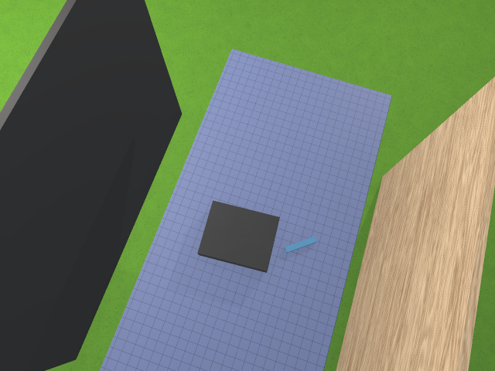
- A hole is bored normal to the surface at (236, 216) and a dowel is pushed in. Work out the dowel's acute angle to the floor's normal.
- 0 degrees
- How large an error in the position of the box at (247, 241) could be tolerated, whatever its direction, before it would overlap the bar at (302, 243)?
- 3.3 centimetres
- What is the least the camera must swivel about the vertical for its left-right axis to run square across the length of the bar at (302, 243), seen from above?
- 68 degrees
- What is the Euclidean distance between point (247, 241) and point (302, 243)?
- 15.4 centimetres
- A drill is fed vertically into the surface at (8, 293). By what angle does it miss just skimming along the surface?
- 0 degrees
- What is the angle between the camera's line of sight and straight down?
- 17 degrees
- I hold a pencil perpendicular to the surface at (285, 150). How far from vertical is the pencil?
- 0 degrees
